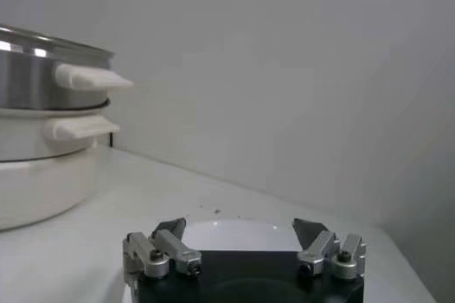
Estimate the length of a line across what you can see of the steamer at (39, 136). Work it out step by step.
Physical span ≈ 21.3 cm
Edge pixels: (39, 33), (39, 220)
Span in pixels = 220 − 33 = 187 px
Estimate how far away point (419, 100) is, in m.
0.515
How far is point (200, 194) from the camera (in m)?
0.552
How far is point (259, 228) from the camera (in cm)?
42.6
